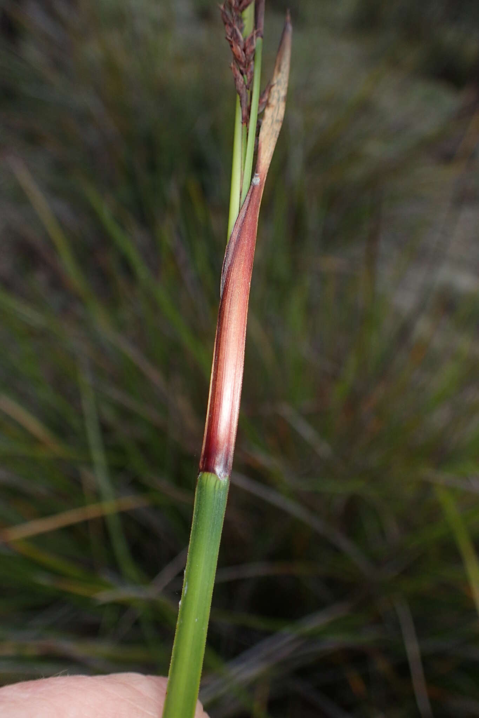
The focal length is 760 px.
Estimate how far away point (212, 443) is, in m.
0.12
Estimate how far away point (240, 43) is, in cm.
11.9
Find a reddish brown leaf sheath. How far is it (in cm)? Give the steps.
Position in the image: (239, 290)
Edge pixels: (210, 469), (289, 21)
Size in the image = √((289 - 210)² + (469 - 21)²) = 455 px
Actual size ≈ 7.3 cm
Distance = focal length × actual size / size in the image = 760 × 7.3 / 455 = 12.2 cm
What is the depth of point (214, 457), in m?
0.12
